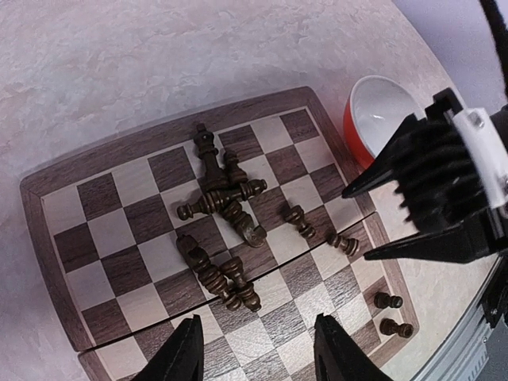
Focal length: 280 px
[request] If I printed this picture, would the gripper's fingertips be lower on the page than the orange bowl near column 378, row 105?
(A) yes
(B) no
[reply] A
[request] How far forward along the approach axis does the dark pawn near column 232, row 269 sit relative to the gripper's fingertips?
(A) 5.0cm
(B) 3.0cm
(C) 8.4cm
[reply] C
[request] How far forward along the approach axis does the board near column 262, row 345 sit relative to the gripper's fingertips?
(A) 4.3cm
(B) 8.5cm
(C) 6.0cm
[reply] C
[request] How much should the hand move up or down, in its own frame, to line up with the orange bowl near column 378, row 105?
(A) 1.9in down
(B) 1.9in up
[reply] B
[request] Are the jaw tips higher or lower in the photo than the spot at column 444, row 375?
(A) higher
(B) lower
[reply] A
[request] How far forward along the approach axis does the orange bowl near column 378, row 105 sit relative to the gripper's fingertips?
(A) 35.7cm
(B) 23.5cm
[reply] B
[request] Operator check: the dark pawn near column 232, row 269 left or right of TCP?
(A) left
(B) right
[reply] A
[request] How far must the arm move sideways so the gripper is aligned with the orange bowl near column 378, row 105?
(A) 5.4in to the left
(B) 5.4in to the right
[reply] B
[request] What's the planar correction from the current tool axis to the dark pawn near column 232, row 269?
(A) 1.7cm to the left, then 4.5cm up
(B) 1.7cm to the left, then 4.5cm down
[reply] B
